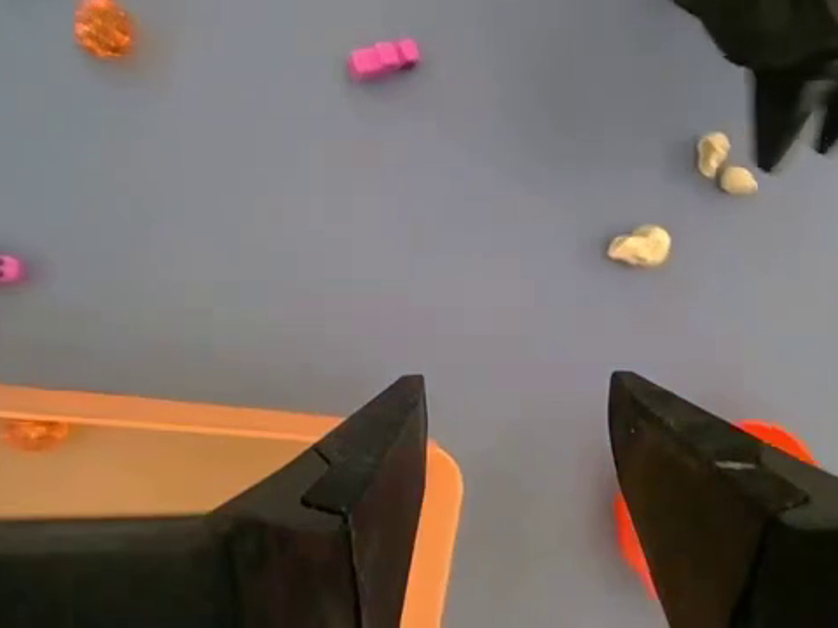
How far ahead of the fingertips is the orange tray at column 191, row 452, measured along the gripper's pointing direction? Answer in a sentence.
Moving straight along its axis, the tool tip reaches the level of the orange tray at column 191, row 452 after 0.123 meters.
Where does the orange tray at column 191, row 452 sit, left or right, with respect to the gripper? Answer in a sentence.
Relative to the gripper, the orange tray at column 191, row 452 is on the left.
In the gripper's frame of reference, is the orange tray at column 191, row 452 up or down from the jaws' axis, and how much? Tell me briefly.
Go 0.095 meters down.
